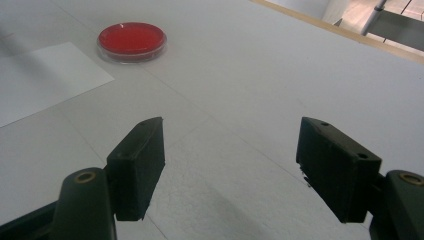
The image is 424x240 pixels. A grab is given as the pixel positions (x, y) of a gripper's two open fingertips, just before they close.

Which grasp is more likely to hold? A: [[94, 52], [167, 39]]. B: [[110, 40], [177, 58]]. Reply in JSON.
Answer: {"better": "A", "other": "finger_hits_object"}

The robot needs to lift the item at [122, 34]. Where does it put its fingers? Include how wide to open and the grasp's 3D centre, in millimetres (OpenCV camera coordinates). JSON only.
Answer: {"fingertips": [[94, 48], [171, 43]], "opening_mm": 90, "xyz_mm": [-94, -91, 265]}

